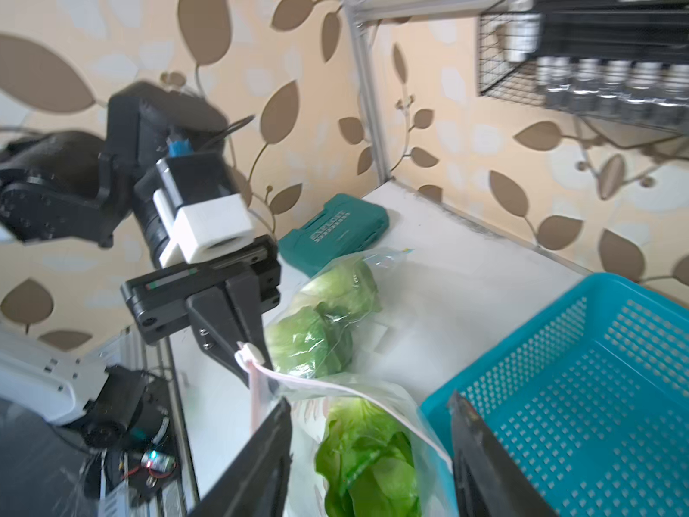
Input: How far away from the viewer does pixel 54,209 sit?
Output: roughly 239 mm
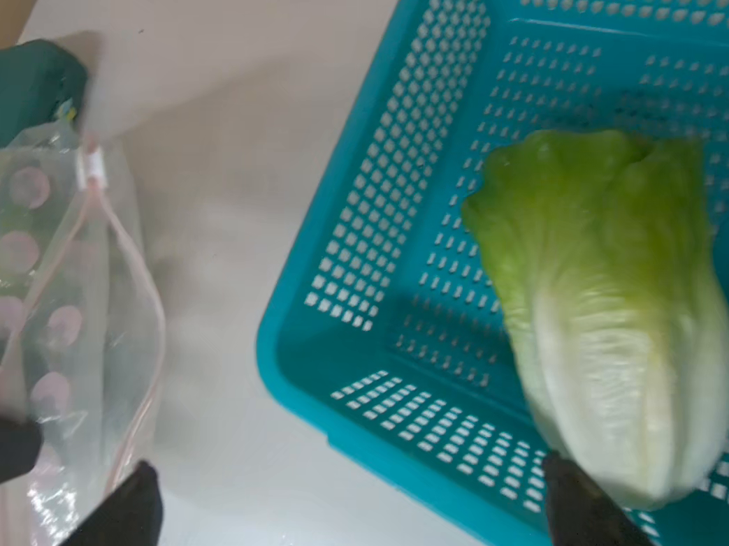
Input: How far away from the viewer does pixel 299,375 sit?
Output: roughly 273 mm
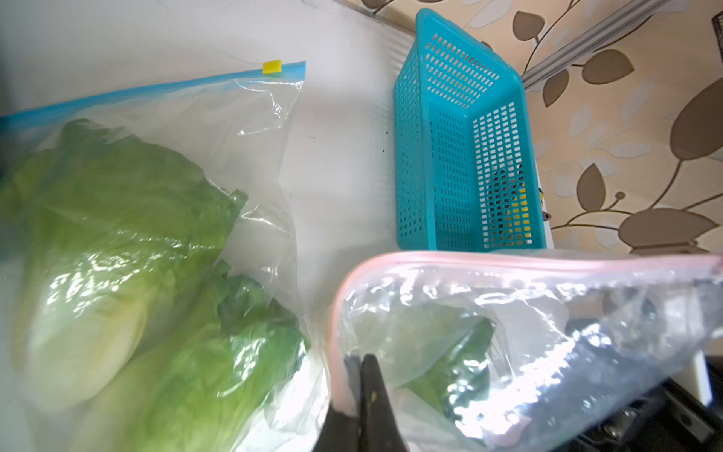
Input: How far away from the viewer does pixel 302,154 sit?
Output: roughly 337 mm
